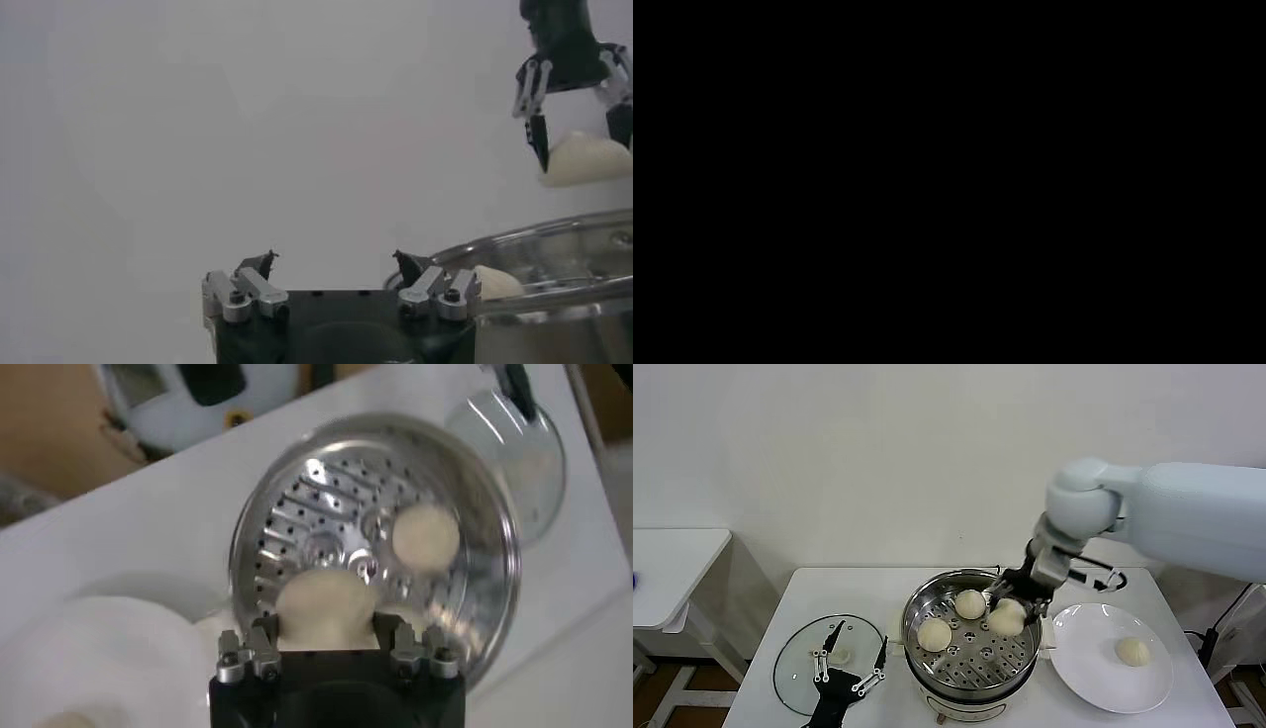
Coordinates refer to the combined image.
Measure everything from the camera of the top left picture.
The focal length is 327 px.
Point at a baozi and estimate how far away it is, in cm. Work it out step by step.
Location: (588, 158)
Opposite edges: (581, 131), (588, 182)
Size in the image = sqrt((588 - 581)^2 + (182 - 131)^2) = 51 px
Physical size ≈ 5.0 cm
Distance from the camera = focal length * physical size / size in the image = 327 * 5.0 / 51 = 32.1 cm
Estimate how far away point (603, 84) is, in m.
0.30
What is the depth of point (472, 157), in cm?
72.7
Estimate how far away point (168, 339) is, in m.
0.56
